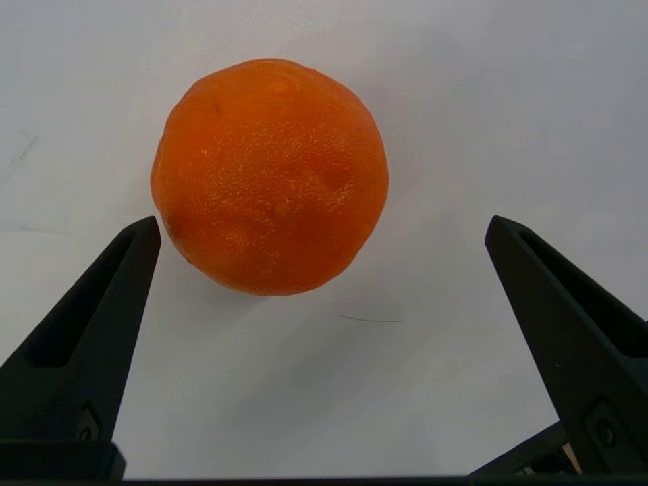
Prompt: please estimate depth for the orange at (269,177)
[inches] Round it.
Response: 4 in

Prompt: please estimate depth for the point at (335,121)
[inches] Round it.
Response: 5 in

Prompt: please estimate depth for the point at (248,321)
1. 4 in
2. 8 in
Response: 2

